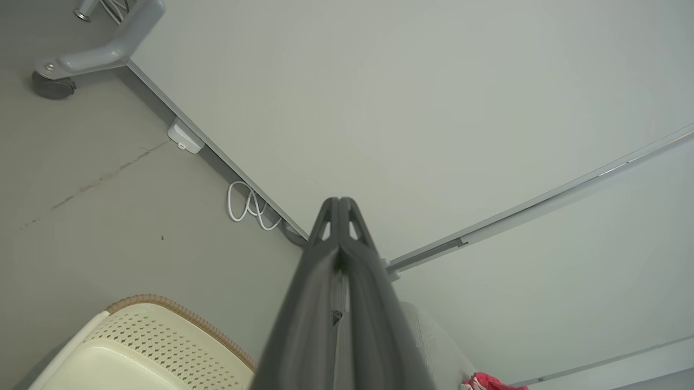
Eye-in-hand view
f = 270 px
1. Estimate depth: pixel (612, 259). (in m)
~0.884 m
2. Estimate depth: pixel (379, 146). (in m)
~0.731 m
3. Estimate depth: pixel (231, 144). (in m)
~0.749 m
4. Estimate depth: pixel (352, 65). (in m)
~0.627 m
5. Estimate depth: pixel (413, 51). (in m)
~0.604 m
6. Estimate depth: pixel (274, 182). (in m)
~0.810 m
